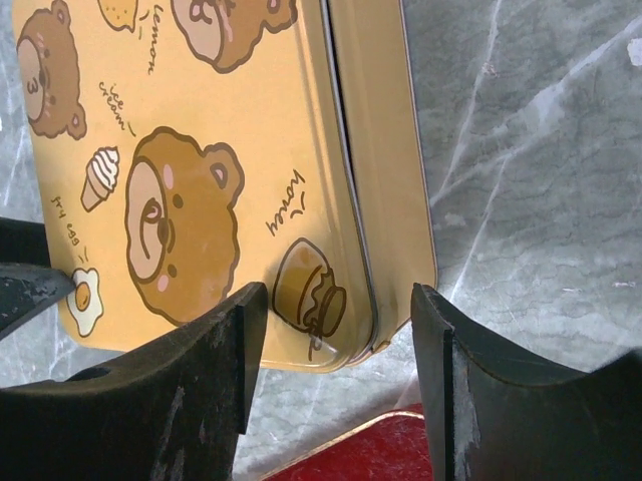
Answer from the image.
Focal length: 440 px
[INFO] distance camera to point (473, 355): 8.2 centimeters.
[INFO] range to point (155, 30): 16.7 centimeters.
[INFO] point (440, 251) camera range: 18.6 centimeters.
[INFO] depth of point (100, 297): 21.4 centimeters.
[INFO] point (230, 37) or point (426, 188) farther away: Point (426, 188).
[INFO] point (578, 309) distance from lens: 16.0 centimeters.
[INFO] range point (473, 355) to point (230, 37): 12.4 centimeters.
